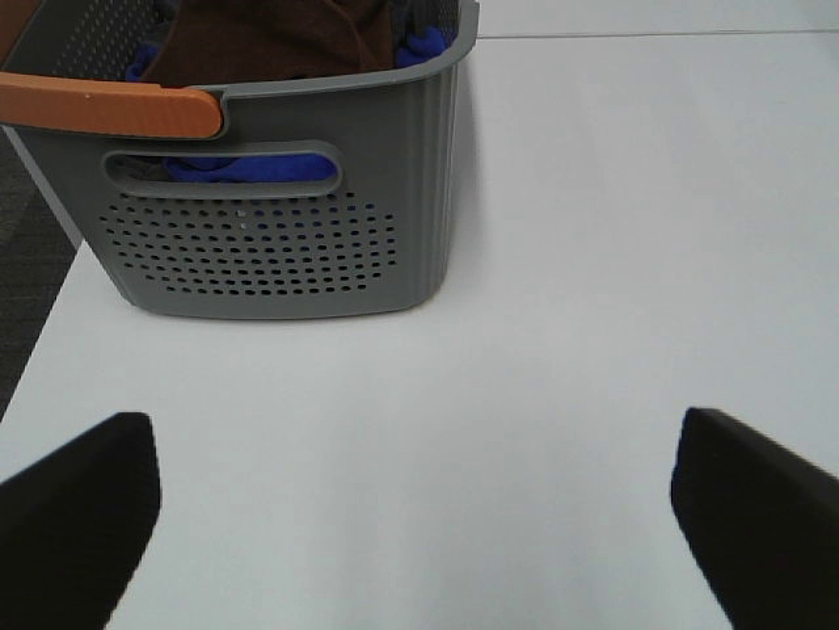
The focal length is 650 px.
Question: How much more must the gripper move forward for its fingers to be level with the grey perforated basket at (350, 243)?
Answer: I'd say 267 millimetres.

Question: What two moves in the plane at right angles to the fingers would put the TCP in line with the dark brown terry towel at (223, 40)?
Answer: Shift it 134 millimetres to the left and 72 millimetres up.

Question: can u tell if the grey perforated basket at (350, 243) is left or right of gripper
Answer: Pretty sure it's left.

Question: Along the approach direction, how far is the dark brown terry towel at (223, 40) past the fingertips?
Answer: Approx. 403 millimetres.

